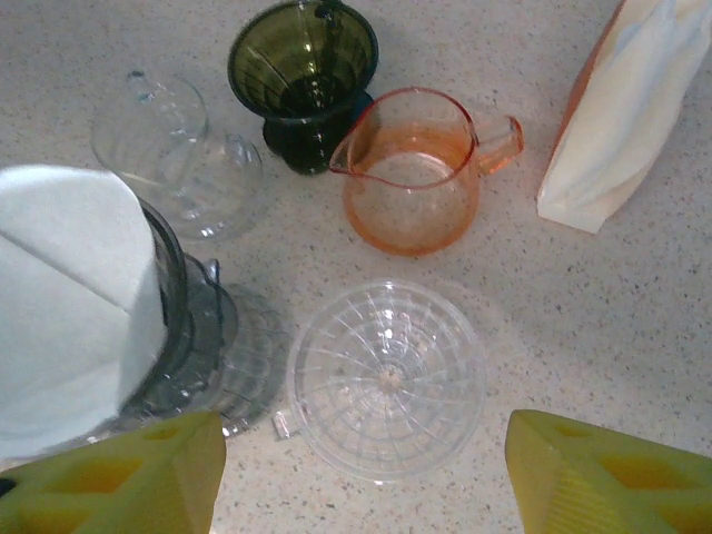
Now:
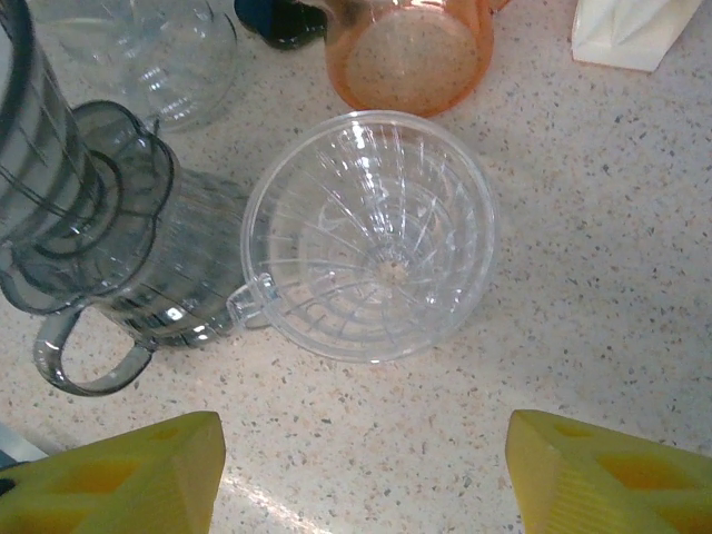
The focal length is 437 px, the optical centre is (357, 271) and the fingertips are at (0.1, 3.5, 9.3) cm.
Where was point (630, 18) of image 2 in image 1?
[580, 195]
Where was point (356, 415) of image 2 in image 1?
[356, 501]
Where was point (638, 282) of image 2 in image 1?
[579, 403]
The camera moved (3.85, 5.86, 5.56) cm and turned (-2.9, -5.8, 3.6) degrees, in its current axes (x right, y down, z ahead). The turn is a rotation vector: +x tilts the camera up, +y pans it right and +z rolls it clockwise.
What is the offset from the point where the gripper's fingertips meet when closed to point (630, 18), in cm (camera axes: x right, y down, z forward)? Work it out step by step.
Same point in image 1: (580, 195)
Lens distortion: small
With the camera's turn undone = (580, 195) rotated by (2.9, 5.8, -3.6) degrees = (636, 150)
Shift in y = 150 - 18 = 132 px
Pixels from centre = 150 - 271 = -121 px
Depth = (focal length × move down - pixels from centre × move ahead) / shift = (437 × 5.86 - (-121) × 5.56) / 132 = (2560.82 - (-672.76)) / 132 = 3233.58 / 132 = 24.5 cm
Right of the camera ≈ 15.5 cm
Down from the camera ≈ -14.4 cm
Offset = (right, down, depth) - fingertips = (15.5, -14.4, 24.5) - (0.1, 3.5, 9.3) = (15.4, -17.9, 15.2) cm
If I closed now, would that point be between the fingertips? no
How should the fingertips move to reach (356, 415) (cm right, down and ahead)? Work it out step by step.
Same point in image 1: (356, 501)
Lens distortion: small
With the camera's turn undone = (356, 501) rotated by (2.9, 5.8, -3.6) degrees = (413, 473)
Shift in y = 473 - 415 = 58 px
Pixels from centre = 473 - 271 = 202 px
Depth = (focal length × move down - pixels from centre × move ahead) / shift = (437 × 5.86 - 202 × 5.56) / 58 = (2560.82 - 1123.12) / 58 = 1437.7 / 58 = 24.8 cm
Right of the camera = (x - centre x) × depth / focal length = (356 - 357) × 24.8 / 437 = -0.1 cm
Down from the camera = (y - centre y) × depth / focal length = (415 - 271) × 24.8 / 437 = 8.2 cm
Offset = (right, down, depth) - fingertips = (-0.1, 8.2, 24.8) - (0.1, 3.5, 9.3) = (-0.2, 4.7, 15.5) cm
If I closed now, would that point be between the fingertips? no
